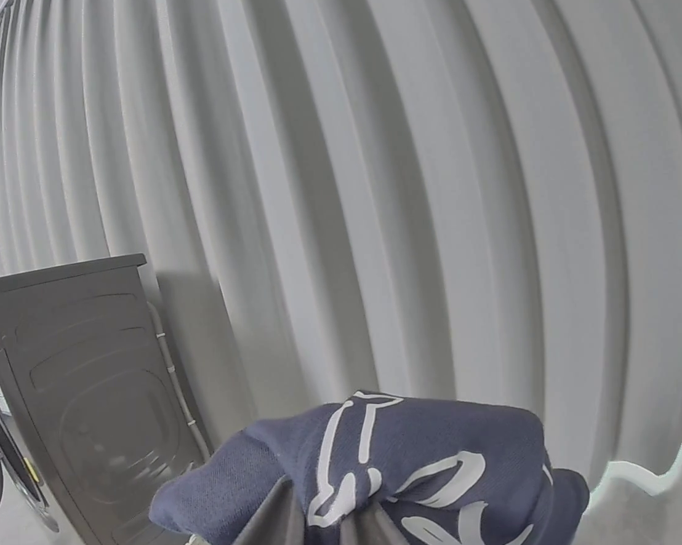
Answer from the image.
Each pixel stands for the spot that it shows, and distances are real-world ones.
Can you estimate how far the spot at pixel <57, 246> is from the spot at pixel <237, 491>? Answer: 1.402 m
Quick one: depth of the spot at pixel <57, 246>? Answer: 0.971 m
I need to know: is the spot at pixel <304, 57> nearer the camera than the spot at pixel <327, 494> is? (Y/N) Answer: N
From the camera's viewpoint, is the spot at pixel <250, 282> closer in than the spot at pixel <376, 114>? (Y/N) Answer: N
How far off is the spot at pixel <159, 292> from whoever took this picture? Answer: 0.796 m
need distance the spot at pixel <327, 494> to the spot at pixel <250, 282> Answer: 0.747 m
how far is the spot at pixel <159, 292> from the spot at pixel <304, 57> in real life Answer: 0.703 m
